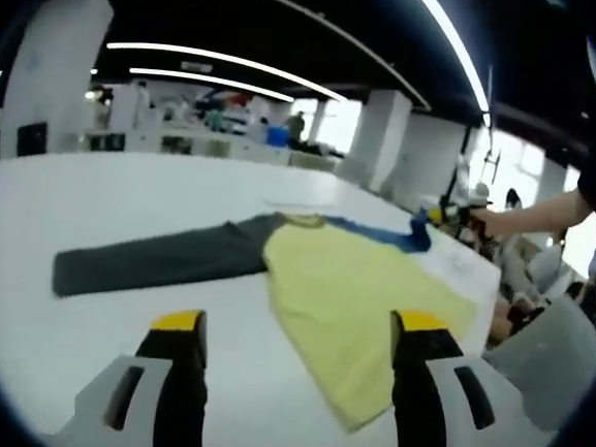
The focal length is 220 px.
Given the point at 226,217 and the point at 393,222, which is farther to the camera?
the point at 393,222

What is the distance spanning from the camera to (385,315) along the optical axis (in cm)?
26.6

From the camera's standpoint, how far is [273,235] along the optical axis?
398 millimetres

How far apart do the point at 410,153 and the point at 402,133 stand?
55.9cm

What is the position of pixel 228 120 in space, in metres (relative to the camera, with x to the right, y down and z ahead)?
(-1.827, -2.722, 5.147)

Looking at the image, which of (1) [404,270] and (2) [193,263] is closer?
(2) [193,263]

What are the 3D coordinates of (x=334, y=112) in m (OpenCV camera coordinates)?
(0.986, -3.029, 5.380)

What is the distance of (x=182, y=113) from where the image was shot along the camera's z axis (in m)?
4.762

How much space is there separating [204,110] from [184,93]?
31.94 inches

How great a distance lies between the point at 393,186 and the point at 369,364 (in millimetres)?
4905

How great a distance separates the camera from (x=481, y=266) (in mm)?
551

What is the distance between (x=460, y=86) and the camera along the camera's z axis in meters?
2.519

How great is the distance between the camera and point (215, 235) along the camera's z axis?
0.346 metres

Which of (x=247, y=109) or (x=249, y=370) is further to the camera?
(x=247, y=109)

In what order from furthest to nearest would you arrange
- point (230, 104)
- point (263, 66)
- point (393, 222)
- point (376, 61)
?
point (230, 104)
point (263, 66)
point (376, 61)
point (393, 222)

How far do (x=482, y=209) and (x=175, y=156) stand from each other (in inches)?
45.40

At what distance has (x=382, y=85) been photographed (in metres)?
3.862

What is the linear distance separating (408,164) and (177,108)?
6092mm

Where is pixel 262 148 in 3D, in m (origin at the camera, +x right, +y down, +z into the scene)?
(-0.408, -0.876, 2.432)

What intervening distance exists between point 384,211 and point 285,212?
49.8cm

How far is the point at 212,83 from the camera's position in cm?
481.0

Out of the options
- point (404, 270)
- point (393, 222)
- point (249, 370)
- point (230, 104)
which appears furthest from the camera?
point (230, 104)

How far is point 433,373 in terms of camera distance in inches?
2.03
